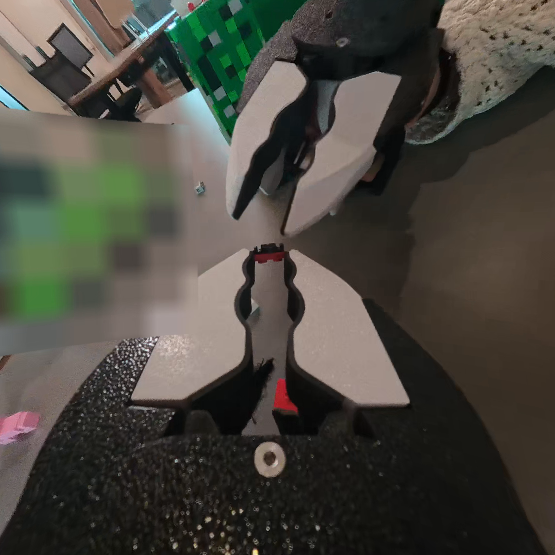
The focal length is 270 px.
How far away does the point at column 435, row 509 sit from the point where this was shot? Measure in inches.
Roughly 1.8 in from the viewpoint.

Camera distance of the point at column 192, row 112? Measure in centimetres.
I'd say 56.0 cm.

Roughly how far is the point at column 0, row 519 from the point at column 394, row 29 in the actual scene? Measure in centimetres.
Close to 41.8 cm.

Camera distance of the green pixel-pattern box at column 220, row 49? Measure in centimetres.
21.2 cm.

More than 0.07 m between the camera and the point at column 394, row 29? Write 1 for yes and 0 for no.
1

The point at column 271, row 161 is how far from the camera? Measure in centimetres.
It's 14.9 cm away.

